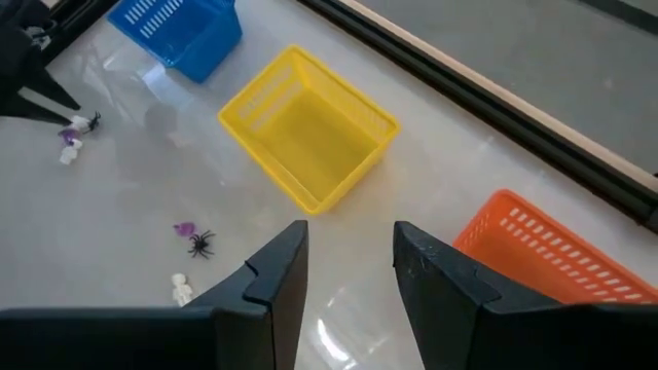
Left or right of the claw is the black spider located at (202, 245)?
Easy: left.

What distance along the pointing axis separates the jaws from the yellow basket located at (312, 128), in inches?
About 10.7 inches.

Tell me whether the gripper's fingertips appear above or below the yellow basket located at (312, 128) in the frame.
In the frame, the gripper's fingertips are below the yellow basket located at (312, 128).

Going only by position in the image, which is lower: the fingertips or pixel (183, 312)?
In the image, pixel (183, 312) appears lower than the fingertips.

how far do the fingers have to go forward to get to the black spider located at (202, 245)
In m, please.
Something like 0.217 meters.

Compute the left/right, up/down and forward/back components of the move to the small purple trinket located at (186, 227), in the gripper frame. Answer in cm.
Move the gripper 16.6 centimeters to the left, 12.0 centimeters down and 23.3 centimeters forward.

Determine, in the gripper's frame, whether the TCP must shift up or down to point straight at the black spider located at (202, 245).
For pointing at the black spider located at (202, 245), the required vertical shift in the gripper's frame is down.

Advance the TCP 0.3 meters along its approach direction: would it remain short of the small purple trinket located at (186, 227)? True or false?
False

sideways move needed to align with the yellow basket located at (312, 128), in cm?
That's 2.7 centimeters to the left.

